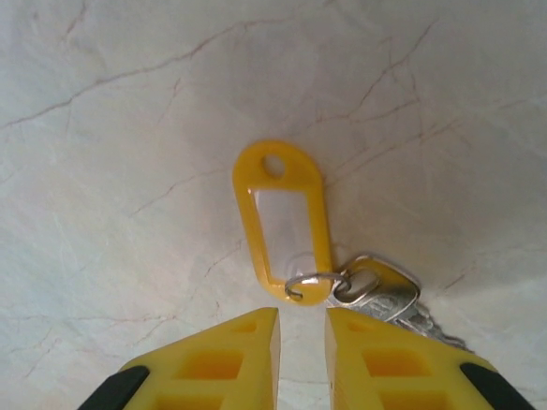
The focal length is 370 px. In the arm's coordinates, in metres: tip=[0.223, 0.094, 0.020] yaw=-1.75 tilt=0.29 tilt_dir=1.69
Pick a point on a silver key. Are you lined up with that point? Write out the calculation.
Silver key: pixel (384, 293)
Where the gripper would land: (313, 290)
Offset right in the image ≈ 0.019 m
Offset up in the image ≈ 0.003 m
Image right, in the arm's axes = (cos(yaw), sin(yaw)) = (cos(-1.75), sin(-1.75)) = (-0.178, -0.984)
Image up, in the arm's axes = (-sin(yaw), cos(yaw)) = (0.984, -0.178)
Move = offset right · image right + offset up · image up = 0.019 · (-0.178, -0.984) + 0.003 · (0.984, -0.178) = (0.000, -0.019) m
New position = tip + move = (0.223, 0.094) + (0.000, -0.019) = (0.223, 0.075) m
Distance to move = √(0.000² + (-0.019)²) = 0.019 m
Lined up (within 0.02 m)? 0.019 < 0.02, so yes
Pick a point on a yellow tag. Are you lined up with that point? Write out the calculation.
Yellow tag: pixel (273, 191)
Where the gripper would land: (313, 290)
Offset right in the image ≈ -0.011 m
Offset up in the image ≈ 0.031 m
Image right, in the arm's axes = (cos(yaw), sin(yaw)) = (cos(-1.75), sin(-1.75)) = (-0.178, -0.984)
Image up, in the arm's axes = (-sin(yaw), cos(yaw)) = (0.984, -0.178)
Move = offset right · image right + offset up · image up = -0.011 · (-0.178, -0.984) + 0.031 · (0.984, -0.178) = (0.032, 0.005) m
New position = tip + move = (0.223, 0.094) + (0.032, 0.005) = (0.255, 0.099) m
Distance to move = √(0.032² + 0.005²) = 0.032 m
Lined up (within 0.02 m)? 0.032 ≥ 0.02, so no
